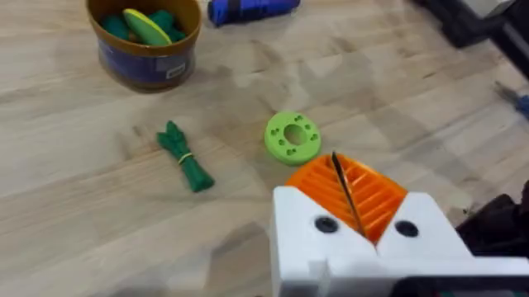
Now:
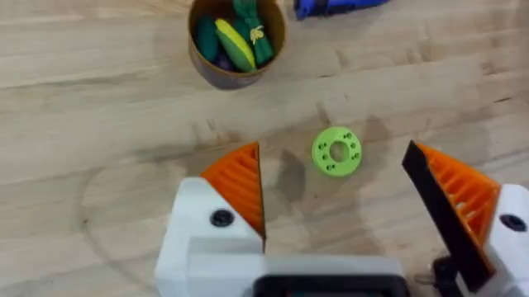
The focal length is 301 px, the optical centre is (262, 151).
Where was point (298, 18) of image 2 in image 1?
[215, 25]
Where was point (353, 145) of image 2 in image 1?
[307, 126]
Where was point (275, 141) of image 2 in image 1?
[220, 138]
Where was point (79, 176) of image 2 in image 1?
out of view
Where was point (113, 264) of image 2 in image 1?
out of view
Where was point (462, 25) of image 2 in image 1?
[367, 23]
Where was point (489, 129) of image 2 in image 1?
[429, 100]
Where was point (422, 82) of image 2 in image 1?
[353, 68]
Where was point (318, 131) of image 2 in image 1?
[266, 121]
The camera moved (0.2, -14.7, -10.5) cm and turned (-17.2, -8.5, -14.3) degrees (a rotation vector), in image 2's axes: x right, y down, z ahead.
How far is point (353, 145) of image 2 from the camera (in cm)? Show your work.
In image 1: (307, 126)
Lens distortion: small
Without the rotation = (307, 126) rotated by (17.2, 8.5, 14.3) degrees = (376, 47)
Shift in y = 47 - 145 = -98 px
Pixels from centre = 47 - 151 = -104 px
Depth = (focal length × move down - pixels from centre × move ahead) / shift = (301 × (-14.7) - (-104) × (-10.5)) / (-98) = (-4424.7 - 1092) / (-98) = -5516.7 / (-98) = 56.3 cm
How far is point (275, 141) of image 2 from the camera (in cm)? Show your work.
In image 1: (220, 138)
Lens distortion: small
Without the rotation = (220, 138) rotated by (17.2, 8.5, 14.3) degrees = (280, 40)
Shift in y = 40 - 141 = -101 px
Pixels from centre = 40 - 151 = -111 px
Depth = (focal length × move down - pixels from centre × move ahead) / shift = (301 × (-14.7) - (-111) × (-10.5)) / (-101) = (-4424.7 - 1165.5) / (-101) = -5590.2 / (-101) = 55.3 cm
